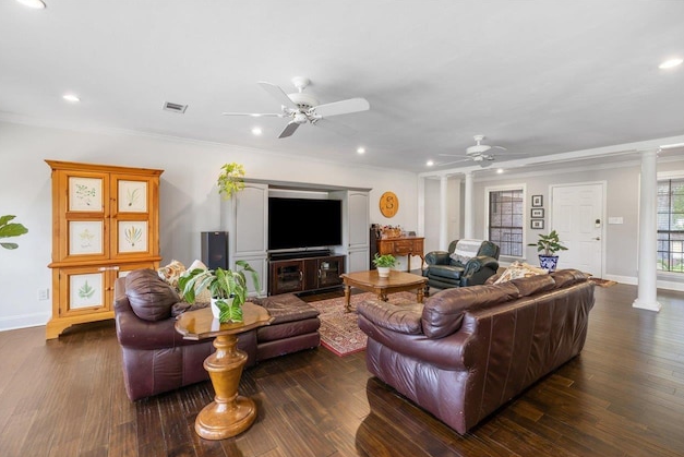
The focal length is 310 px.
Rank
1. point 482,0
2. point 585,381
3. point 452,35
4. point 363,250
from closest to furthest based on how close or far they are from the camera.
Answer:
point 482,0 < point 452,35 < point 585,381 < point 363,250

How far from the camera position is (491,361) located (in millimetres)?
1964

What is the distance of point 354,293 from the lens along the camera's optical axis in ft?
18.2

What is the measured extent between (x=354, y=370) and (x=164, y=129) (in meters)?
3.92

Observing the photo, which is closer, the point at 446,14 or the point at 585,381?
the point at 446,14

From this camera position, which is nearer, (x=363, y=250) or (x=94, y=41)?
(x=94, y=41)

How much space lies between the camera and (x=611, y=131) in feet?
13.7

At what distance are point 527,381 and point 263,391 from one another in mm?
2063

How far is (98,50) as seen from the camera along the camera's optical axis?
2.27m

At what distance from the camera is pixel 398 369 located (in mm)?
2282

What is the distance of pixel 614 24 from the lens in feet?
6.31

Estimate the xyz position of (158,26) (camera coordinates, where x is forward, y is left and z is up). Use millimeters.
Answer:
(1984, 1184, 1304)

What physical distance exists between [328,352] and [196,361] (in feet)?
4.11

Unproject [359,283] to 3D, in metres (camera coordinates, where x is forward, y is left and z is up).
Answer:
(4.05, -0.23, -0.72)

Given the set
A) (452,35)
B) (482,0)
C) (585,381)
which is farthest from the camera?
(585,381)

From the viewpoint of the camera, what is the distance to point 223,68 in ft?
8.23

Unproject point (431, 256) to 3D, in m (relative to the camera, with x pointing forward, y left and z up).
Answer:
(5.79, -1.70, -0.54)

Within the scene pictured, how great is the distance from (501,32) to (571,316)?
239cm

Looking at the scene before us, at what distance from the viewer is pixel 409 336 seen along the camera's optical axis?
210 cm

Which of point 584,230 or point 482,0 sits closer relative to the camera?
point 482,0

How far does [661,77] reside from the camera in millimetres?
2624

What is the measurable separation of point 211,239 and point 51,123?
7.76ft

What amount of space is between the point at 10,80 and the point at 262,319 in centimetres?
320
